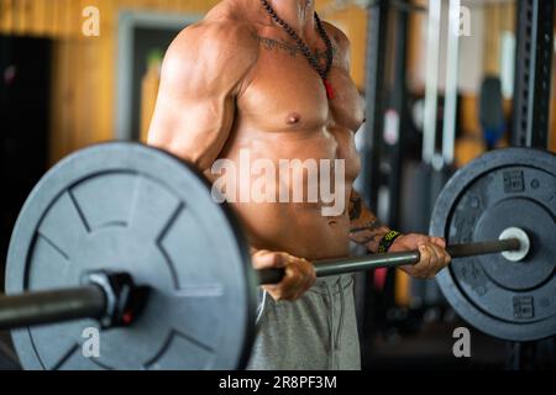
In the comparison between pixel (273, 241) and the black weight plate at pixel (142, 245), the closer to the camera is the black weight plate at pixel (142, 245).
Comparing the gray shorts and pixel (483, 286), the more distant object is pixel (483, 286).
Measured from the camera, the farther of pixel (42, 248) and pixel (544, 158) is pixel (544, 158).
